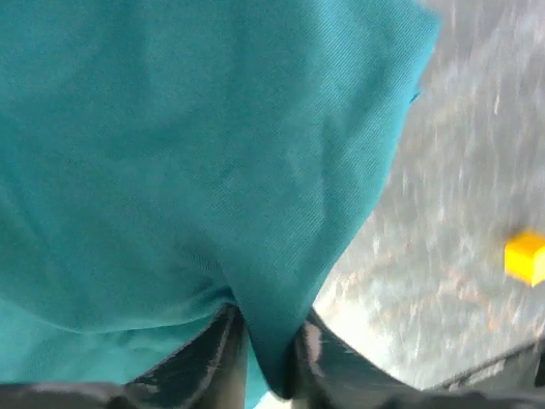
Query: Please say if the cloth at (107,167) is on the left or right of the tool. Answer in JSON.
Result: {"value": "left"}
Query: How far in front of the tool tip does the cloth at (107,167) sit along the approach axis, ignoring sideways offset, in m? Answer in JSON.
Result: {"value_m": 0.047}
